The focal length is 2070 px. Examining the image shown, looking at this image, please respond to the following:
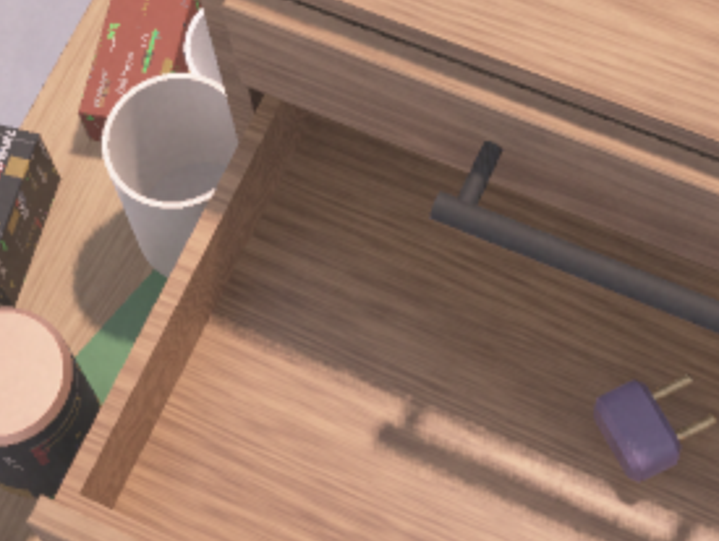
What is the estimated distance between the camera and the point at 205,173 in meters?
1.19

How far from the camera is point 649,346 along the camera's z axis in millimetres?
865

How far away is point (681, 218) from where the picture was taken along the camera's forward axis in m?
0.76

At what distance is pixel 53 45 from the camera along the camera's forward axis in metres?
1.86

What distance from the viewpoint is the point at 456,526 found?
0.84 metres

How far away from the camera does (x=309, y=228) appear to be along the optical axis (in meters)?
0.89
